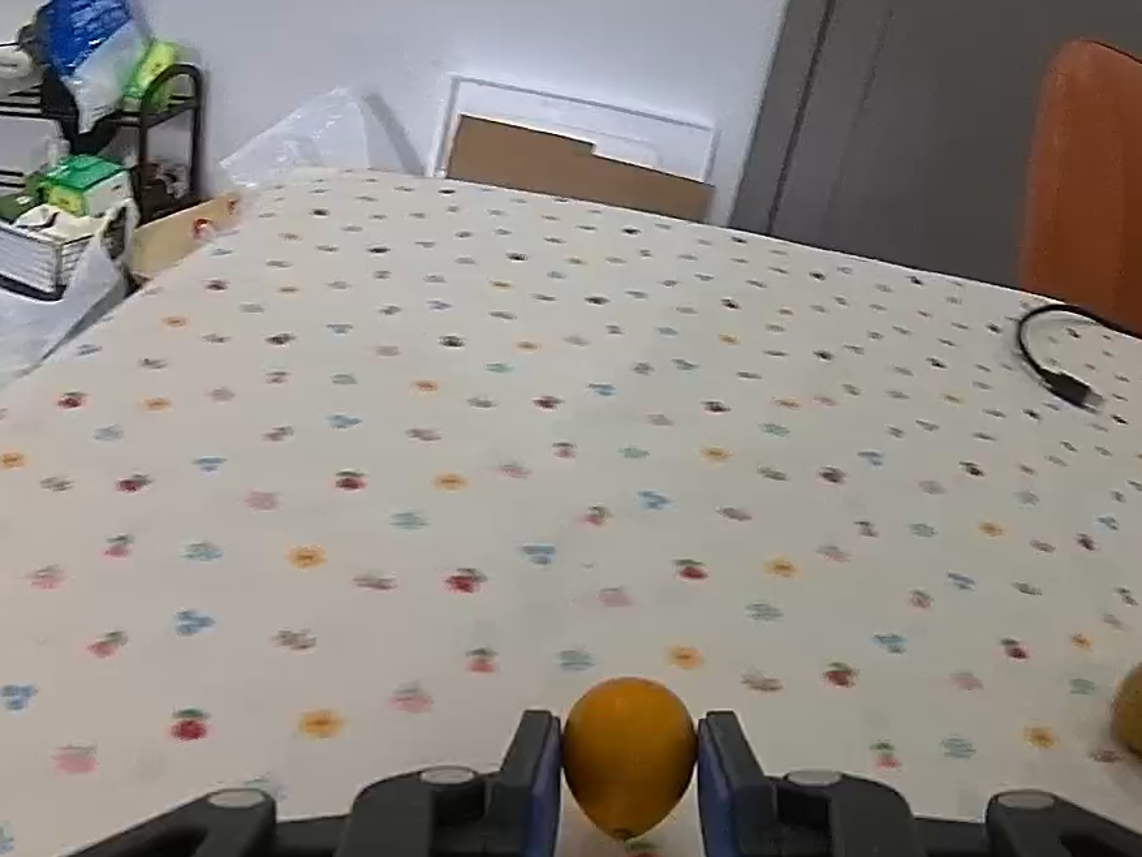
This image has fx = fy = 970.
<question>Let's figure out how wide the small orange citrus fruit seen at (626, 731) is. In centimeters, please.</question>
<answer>About 2.3 cm</answer>
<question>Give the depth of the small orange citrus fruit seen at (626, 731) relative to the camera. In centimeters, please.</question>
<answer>About 14.7 cm</answer>
